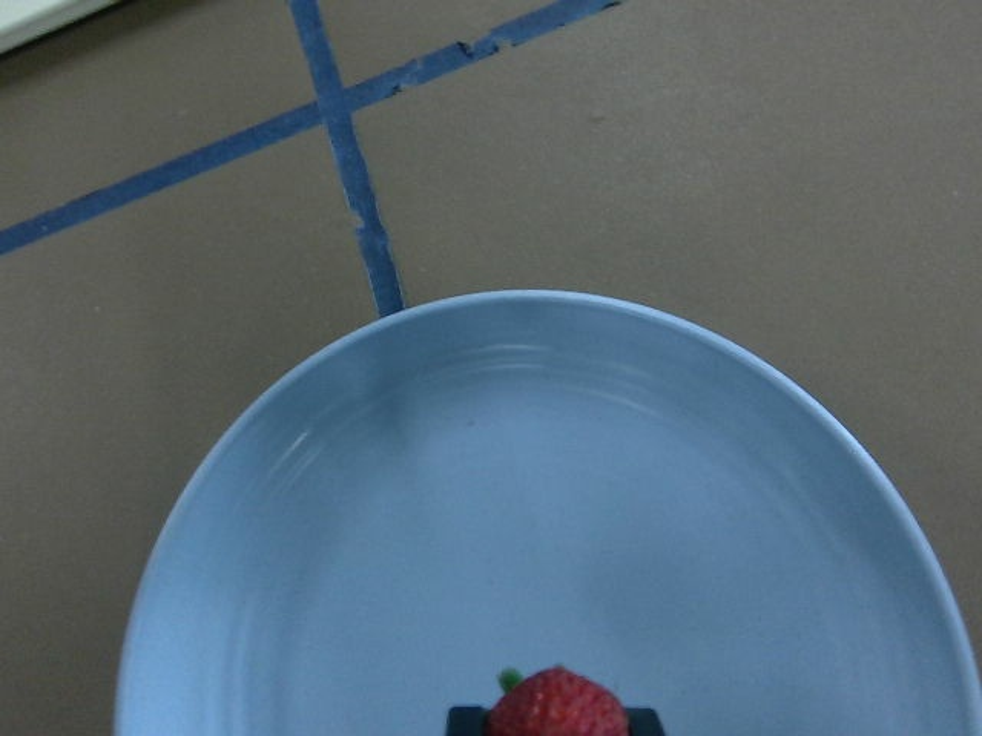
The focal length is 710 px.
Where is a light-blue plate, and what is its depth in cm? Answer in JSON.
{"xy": [530, 482], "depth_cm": 19.8}
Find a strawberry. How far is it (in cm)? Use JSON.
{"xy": [550, 704], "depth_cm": 13.4}
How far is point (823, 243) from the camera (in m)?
0.202
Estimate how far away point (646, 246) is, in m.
0.211
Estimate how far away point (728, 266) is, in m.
0.205
